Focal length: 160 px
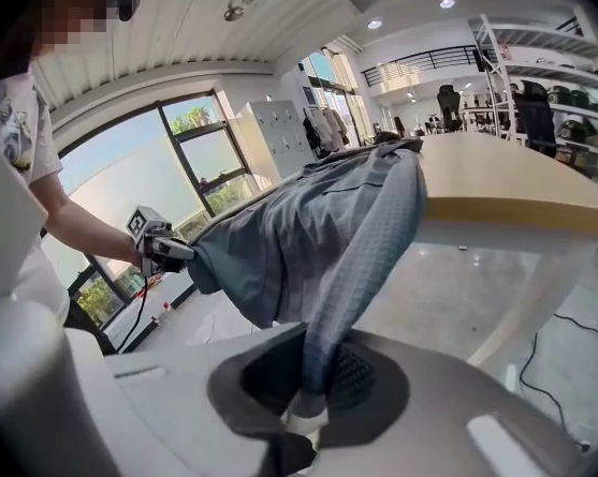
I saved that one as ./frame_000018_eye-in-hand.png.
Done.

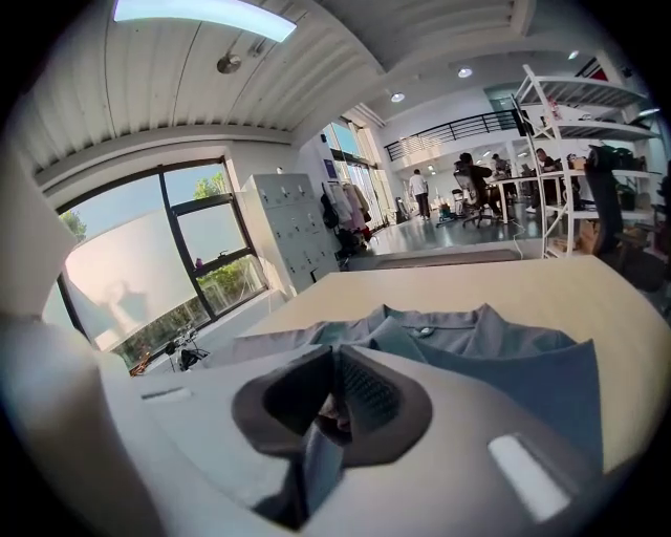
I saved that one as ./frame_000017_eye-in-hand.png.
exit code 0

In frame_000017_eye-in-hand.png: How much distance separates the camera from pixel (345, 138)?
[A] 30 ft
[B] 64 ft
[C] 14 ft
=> [C] 14 ft
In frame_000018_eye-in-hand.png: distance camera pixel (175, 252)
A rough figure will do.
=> 1 ft
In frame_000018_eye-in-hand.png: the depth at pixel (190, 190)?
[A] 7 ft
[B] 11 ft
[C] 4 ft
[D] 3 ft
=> [A] 7 ft
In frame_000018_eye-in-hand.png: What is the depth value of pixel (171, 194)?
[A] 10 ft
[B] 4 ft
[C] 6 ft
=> [C] 6 ft
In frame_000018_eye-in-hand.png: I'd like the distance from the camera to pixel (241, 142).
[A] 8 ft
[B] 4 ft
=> [A] 8 ft
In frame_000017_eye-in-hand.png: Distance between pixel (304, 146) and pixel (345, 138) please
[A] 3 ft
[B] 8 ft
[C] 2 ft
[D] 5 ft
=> [B] 8 ft
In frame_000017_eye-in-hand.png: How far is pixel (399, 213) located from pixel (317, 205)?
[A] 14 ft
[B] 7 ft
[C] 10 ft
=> [A] 14 ft
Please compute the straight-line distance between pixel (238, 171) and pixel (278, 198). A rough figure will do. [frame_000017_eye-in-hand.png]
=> 3 ft
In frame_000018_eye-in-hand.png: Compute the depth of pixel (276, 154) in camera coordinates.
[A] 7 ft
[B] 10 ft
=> [A] 7 ft
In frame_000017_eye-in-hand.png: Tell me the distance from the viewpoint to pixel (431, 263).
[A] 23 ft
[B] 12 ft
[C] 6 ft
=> [C] 6 ft
